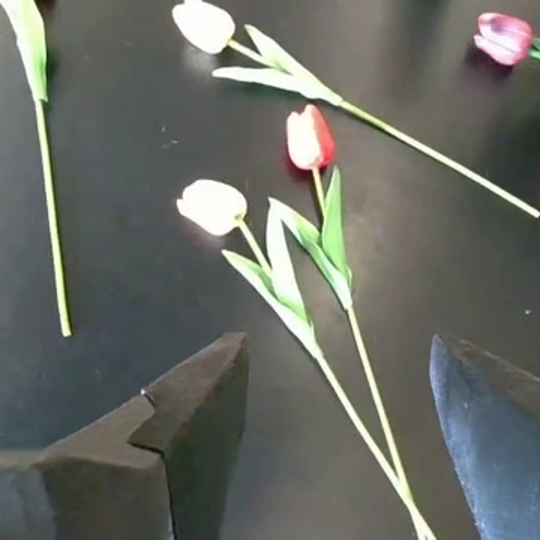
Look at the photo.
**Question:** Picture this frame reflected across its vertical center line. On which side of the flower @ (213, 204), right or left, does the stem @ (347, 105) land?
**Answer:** left

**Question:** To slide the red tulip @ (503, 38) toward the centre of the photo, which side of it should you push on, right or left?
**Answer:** right

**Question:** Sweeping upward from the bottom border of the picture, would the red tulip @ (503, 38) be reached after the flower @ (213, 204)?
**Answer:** yes

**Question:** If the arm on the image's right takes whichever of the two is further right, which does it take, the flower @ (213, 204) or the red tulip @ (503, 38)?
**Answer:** the red tulip

